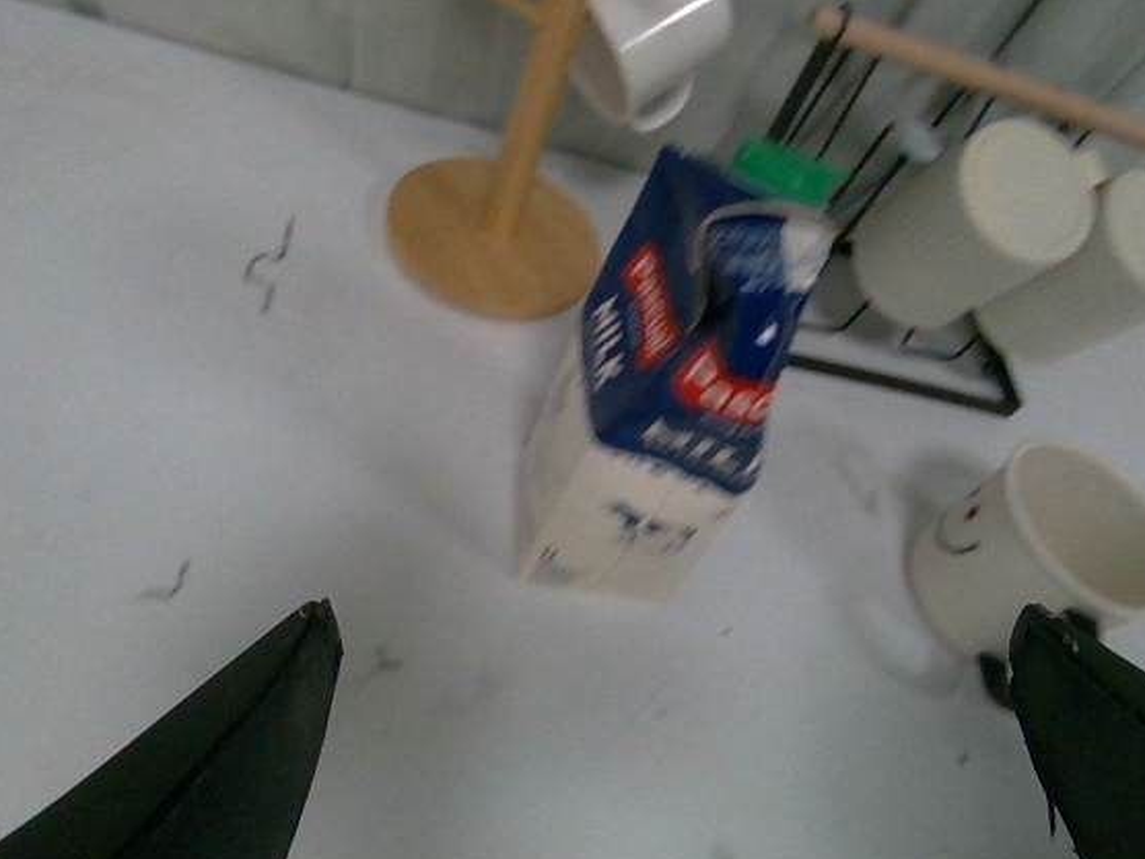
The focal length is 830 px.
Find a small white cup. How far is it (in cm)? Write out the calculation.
Pixel: (1108, 563)
Edge pixels: (923, 610), (1144, 499)
Size in pixels = √((1144 - 923)² + (610 - 499)²) = 247 px
Real size ≈ 11.6 cm
Depth = focal length × real size / size in pixels = 830 × 11.6 / 247 = 39.0 cm
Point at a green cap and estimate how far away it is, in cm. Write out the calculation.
Pixel: (787, 176)
Edge pixels: (735, 153), (832, 193)
Size in pixels = √((832 - 735)² + (193 - 153)²) = 105 px
Real size ≈ 3.1 cm
Depth = focal length × real size / size in pixels = 830 × 3.1 / 105 = 24.5 cm
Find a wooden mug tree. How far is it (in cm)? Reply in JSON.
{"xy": [495, 239], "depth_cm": 46.0}
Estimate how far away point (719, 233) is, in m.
0.221
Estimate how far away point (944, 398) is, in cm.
52.5
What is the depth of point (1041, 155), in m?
0.390
